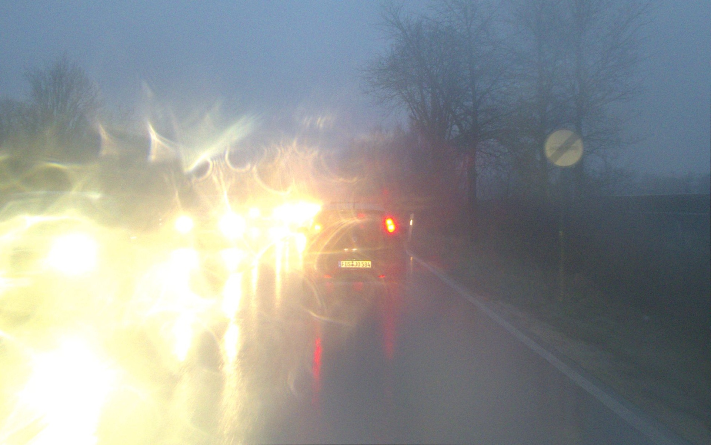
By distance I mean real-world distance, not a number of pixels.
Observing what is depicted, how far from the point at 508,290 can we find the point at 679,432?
476 inches

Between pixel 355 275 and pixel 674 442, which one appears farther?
pixel 355 275

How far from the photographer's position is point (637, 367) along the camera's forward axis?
38.8 ft

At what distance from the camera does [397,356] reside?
19.3m

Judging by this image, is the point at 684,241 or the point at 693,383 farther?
the point at 684,241

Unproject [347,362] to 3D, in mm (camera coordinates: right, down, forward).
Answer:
(-83, 2178, 19234)

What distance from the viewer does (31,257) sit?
16.7 metres

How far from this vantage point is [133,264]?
1705 centimetres

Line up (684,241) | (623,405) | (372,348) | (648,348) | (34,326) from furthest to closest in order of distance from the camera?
(684,241)
(372,348)
(34,326)
(648,348)
(623,405)

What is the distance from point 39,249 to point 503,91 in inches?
283

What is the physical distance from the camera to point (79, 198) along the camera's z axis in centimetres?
1674

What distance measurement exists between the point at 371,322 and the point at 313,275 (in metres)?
1.14

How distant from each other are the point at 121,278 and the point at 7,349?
1.75 meters

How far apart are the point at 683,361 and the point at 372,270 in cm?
782

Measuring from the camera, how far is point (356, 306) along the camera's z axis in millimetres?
19201

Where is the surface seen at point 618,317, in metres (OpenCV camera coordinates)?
(3.63, 1.35, 17.37)

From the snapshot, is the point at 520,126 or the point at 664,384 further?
the point at 520,126

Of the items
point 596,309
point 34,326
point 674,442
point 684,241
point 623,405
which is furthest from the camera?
point 684,241

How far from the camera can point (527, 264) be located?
62.9ft

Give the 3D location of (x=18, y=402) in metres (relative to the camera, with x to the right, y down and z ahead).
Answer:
(-2.47, 1.36, 9.37)

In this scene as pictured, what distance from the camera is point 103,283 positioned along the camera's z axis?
16.9m

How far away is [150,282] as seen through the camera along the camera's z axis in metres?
17.1

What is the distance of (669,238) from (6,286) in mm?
15472
